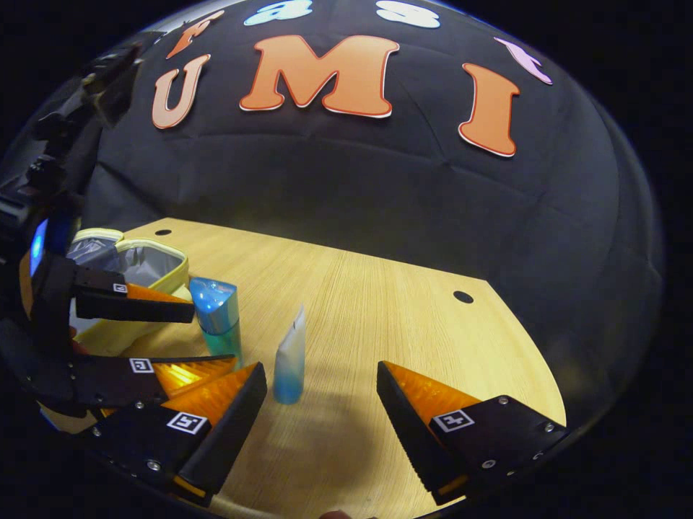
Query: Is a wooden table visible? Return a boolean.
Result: True
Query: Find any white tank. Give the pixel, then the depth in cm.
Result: White tank not visible.
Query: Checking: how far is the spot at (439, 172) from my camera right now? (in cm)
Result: 43
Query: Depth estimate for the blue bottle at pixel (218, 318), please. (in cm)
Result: 15
